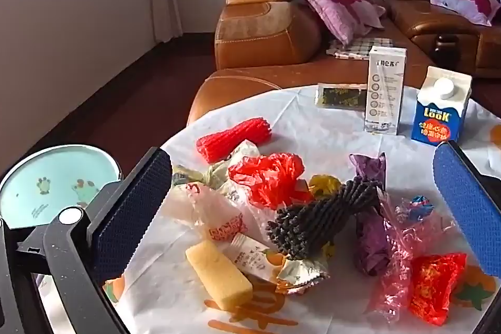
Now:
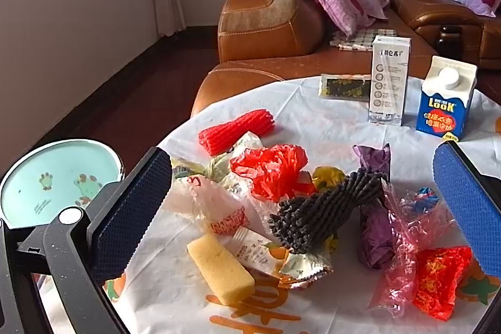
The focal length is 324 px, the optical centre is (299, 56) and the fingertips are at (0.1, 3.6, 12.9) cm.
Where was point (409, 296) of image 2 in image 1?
[404, 301]
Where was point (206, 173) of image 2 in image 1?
[204, 180]
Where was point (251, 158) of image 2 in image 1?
[249, 166]
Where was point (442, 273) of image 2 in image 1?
[437, 279]
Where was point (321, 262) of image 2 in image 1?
[318, 268]
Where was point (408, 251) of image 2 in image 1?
[403, 258]
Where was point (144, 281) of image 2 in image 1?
[142, 286]
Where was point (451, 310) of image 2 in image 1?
[445, 315]
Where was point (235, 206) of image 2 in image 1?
[233, 213]
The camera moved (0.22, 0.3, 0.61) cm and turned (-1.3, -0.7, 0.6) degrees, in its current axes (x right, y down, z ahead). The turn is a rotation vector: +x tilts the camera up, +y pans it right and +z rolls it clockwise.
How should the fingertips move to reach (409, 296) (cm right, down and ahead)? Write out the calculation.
Same point in image 1: (404, 301)
Lens distortion: too large to triangulate
Depth by eye ~ 17.6 cm
Right of the camera ~ 8.0 cm
Down from the camera ~ 17.3 cm
Offset = (right, down, depth) - fingertips = (8.0, 17.3, 17.6) - (0.1, 3.6, 12.9) = (7.9, 13.7, 4.7) cm
Would the fingertips close on that exact spot? no
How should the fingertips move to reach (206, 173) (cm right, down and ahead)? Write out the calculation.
Same point in image 1: (204, 180)
Lens distortion: too large to triangulate
Depth by eye ~ 34.8 cm
Right of the camera ~ -10.7 cm
Down from the camera ~ 13.5 cm
Offset = (right, down, depth) - fingertips = (-10.7, 13.5, 34.8) - (0.1, 3.6, 12.9) = (-10.8, 9.9, 21.9) cm
Would the fingertips close on that exact spot? no
